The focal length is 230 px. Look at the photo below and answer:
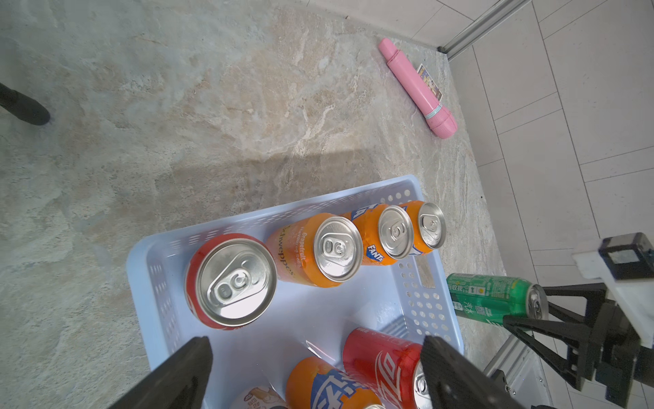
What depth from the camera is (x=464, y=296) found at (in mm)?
346

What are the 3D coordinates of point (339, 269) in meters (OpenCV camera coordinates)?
(0.019, 0.044, 0.196)

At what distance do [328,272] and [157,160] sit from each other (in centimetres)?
20.4

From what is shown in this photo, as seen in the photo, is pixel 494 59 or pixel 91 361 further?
pixel 494 59

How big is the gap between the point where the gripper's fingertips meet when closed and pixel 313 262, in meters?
0.09

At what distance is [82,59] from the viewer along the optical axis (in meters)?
0.22

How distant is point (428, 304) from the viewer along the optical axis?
0.34 metres

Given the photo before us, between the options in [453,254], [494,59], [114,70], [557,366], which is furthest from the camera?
[494,59]

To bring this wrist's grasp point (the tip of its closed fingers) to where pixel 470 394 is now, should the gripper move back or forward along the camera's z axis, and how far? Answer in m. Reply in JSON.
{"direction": "back", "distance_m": 0.031}

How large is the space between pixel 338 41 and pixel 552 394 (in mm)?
937

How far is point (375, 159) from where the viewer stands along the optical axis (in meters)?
0.40

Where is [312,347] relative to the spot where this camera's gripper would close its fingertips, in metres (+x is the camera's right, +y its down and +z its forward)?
(-0.007, 0.105, 0.192)

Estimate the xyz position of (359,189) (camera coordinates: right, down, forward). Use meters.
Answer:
(0.048, -0.027, 0.262)

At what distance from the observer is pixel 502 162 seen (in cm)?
59.9

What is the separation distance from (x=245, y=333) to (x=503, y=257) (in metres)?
0.71

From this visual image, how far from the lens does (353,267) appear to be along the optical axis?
203mm

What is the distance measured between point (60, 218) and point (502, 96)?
0.83 m

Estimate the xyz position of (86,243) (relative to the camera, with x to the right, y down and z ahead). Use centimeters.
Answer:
(-20.2, 2.3, 19.9)

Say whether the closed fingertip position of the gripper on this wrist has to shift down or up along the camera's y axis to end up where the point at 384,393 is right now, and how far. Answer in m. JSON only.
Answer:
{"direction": "down", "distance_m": 0.124}

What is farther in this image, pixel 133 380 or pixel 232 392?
pixel 232 392

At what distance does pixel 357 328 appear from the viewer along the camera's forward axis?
320 millimetres

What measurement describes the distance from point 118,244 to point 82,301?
0.05 meters

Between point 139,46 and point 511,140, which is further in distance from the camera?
point 511,140

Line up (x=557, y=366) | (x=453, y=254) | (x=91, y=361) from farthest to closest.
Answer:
(x=453, y=254) > (x=557, y=366) > (x=91, y=361)

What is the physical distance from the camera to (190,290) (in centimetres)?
14.2

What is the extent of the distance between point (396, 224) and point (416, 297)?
0.571 ft

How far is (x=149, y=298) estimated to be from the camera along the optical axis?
0.15m
